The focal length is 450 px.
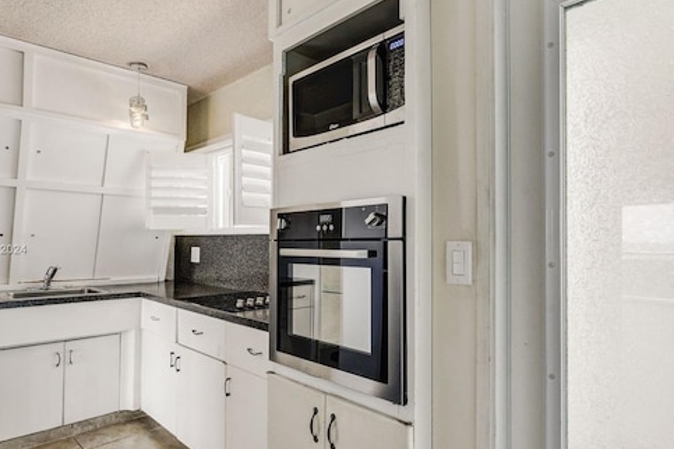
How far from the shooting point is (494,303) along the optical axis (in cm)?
122

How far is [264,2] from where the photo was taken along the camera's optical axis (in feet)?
7.84

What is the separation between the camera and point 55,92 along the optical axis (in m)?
2.84

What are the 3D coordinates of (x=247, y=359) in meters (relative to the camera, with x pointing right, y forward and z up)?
(-0.43, 2.08, -0.64)

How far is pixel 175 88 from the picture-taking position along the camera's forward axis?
3460 mm

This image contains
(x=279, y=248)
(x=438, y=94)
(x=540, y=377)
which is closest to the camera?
(x=540, y=377)

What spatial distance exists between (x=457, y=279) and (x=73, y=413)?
2.70 meters

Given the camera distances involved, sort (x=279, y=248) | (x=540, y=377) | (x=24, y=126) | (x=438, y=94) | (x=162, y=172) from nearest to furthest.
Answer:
1. (x=540, y=377)
2. (x=438, y=94)
3. (x=279, y=248)
4. (x=24, y=126)
5. (x=162, y=172)

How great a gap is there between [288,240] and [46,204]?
7.23 feet

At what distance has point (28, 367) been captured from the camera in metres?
2.55

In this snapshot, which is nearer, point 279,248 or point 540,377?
point 540,377

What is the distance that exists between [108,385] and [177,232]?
4.36 ft

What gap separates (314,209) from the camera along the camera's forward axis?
1580mm

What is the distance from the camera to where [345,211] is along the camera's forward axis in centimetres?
148

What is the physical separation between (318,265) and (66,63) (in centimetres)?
248

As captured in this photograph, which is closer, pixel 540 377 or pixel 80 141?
pixel 540 377

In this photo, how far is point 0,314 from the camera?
2.42 meters

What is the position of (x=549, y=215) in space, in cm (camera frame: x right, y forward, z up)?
(52, 117, 2)

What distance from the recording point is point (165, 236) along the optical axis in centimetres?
359

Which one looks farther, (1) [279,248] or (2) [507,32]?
(1) [279,248]

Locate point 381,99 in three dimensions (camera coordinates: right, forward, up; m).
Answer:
(0.13, 1.42, 0.38)

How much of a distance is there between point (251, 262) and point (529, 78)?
7.34ft

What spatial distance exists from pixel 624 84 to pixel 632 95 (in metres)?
0.03
